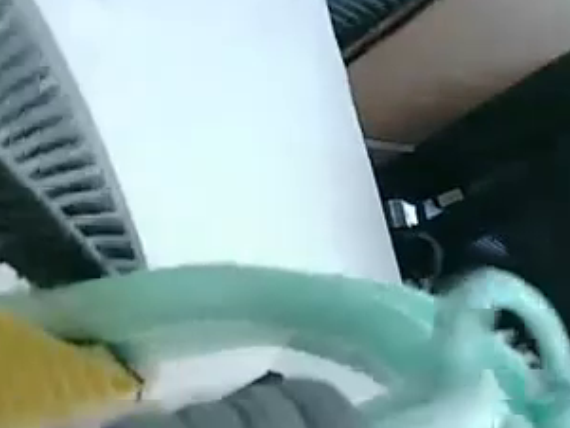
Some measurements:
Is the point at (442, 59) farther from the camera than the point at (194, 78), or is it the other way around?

point at (442, 59)

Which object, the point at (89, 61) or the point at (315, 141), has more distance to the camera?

point at (315, 141)

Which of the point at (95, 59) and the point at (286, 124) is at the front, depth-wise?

point at (95, 59)

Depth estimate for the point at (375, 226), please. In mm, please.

572

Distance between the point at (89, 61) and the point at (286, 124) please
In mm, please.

146

